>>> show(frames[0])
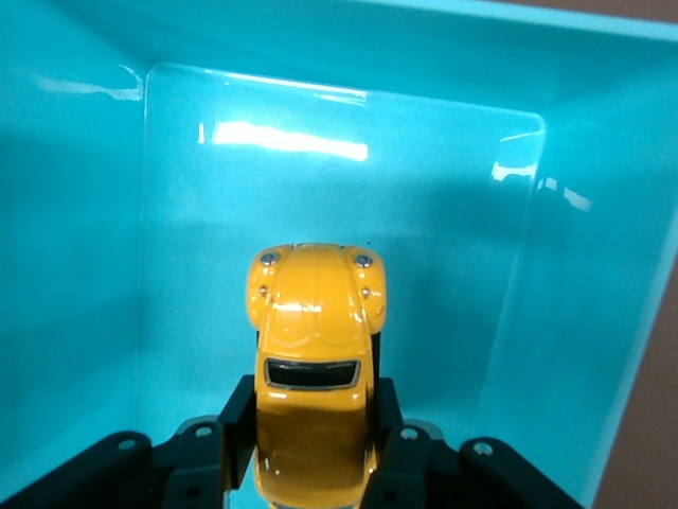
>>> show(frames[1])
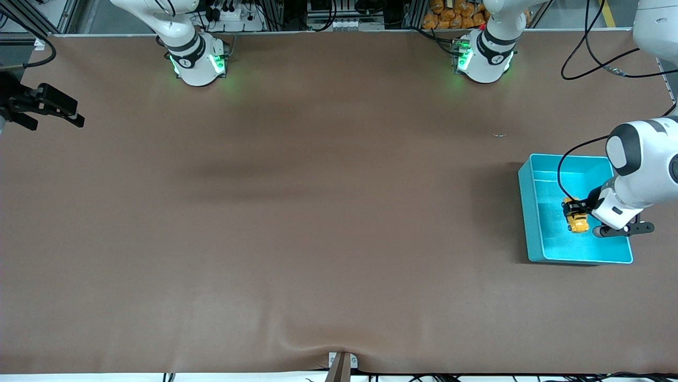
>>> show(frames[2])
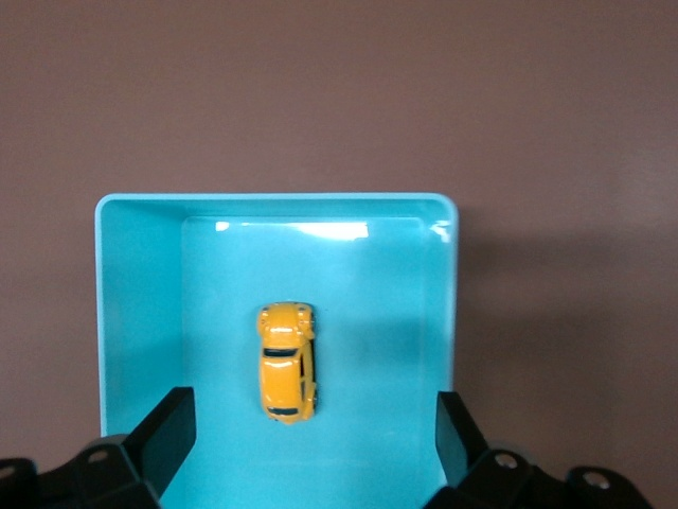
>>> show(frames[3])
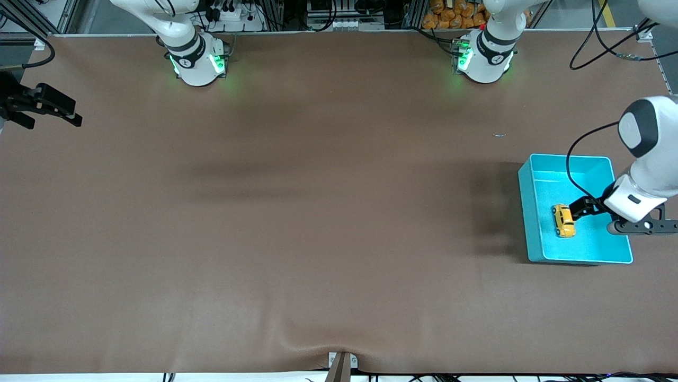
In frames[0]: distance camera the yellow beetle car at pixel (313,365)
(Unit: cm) 12.5
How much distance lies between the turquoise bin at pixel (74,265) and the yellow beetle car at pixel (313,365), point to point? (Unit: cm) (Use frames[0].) 14.3
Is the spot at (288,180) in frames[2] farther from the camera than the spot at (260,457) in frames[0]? yes
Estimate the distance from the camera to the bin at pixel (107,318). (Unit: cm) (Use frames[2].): 28.8
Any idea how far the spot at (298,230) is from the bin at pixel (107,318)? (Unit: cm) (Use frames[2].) 16.2
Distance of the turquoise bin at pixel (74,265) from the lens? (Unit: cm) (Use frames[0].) 19.6
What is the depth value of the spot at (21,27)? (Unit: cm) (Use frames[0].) 15.0
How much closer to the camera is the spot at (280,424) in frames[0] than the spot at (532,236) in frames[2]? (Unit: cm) 21.8
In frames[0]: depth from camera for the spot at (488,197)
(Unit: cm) 22.6
